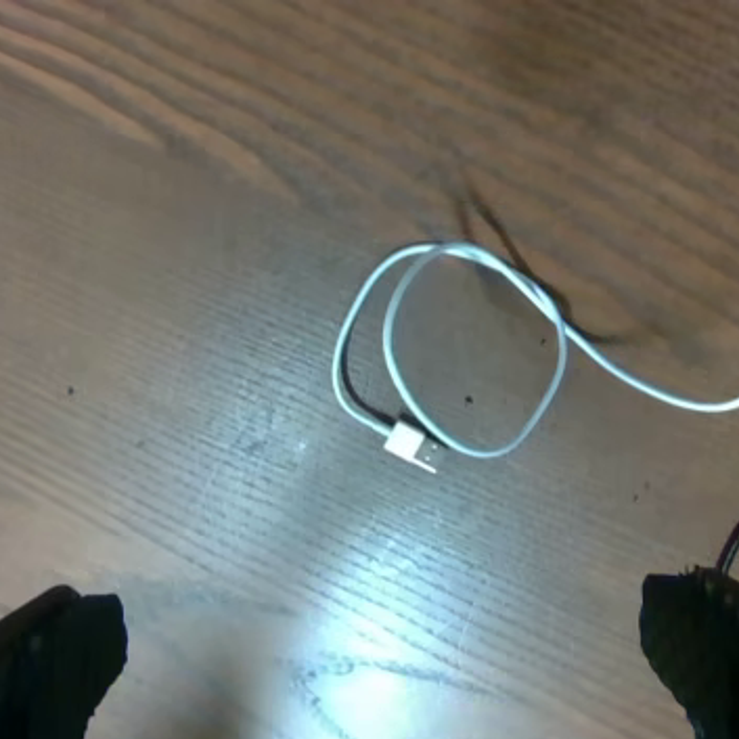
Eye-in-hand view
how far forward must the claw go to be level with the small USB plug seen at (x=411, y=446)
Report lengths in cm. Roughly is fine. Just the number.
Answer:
18
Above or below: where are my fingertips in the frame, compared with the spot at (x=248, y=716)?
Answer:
above
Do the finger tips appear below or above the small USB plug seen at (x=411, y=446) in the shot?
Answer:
below
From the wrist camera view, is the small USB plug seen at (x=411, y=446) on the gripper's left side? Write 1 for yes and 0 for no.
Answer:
0
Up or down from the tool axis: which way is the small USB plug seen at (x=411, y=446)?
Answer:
down
